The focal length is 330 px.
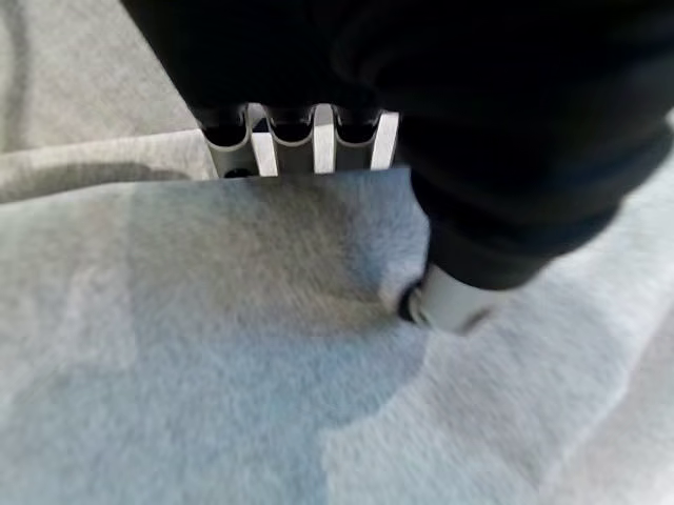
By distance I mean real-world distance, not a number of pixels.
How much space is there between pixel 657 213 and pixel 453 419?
129 millimetres

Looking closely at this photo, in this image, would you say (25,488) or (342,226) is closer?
(25,488)

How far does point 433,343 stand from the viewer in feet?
0.414

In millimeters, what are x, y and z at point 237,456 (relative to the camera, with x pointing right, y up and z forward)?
(-33, -57, 102)

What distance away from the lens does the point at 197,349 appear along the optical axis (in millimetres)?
113

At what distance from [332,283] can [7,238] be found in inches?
4.50

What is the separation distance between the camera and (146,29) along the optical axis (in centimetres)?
6.5

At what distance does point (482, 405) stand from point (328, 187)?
109 mm

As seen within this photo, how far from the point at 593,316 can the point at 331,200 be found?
0.121 meters

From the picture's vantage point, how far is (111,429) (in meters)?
0.101

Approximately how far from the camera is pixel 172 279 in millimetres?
119

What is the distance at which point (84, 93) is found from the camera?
0.392 ft

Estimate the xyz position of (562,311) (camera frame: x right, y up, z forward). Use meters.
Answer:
(0.092, -0.017, 0.139)

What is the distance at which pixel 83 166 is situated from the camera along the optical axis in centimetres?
12.5

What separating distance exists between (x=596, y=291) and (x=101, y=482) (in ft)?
0.610

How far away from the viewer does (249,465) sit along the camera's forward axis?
100 mm

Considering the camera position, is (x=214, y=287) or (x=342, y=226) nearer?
(x=214, y=287)

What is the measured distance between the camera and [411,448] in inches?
4.34

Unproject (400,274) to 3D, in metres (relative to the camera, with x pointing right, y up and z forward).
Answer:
(0.023, -0.001, 0.134)

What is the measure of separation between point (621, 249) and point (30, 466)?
0.722 ft
